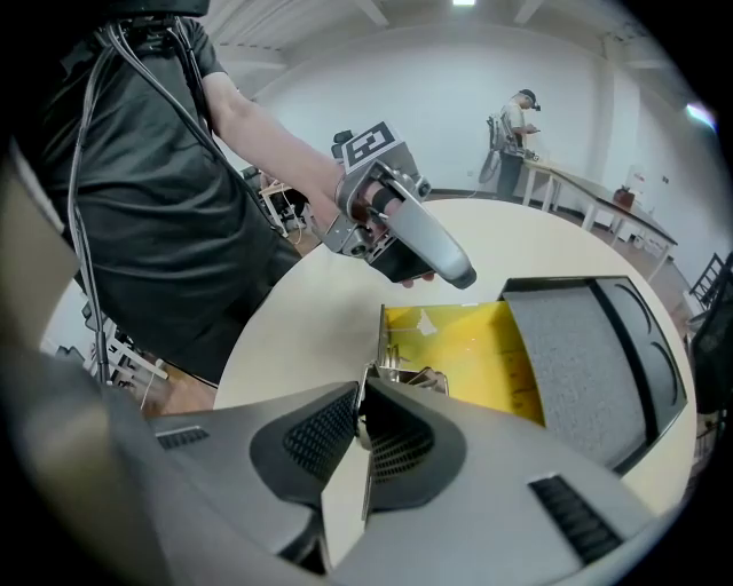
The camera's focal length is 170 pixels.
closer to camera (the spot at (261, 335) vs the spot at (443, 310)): spot at (443, 310)
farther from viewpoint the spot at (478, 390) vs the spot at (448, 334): spot at (448, 334)
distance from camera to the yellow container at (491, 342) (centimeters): 17.6
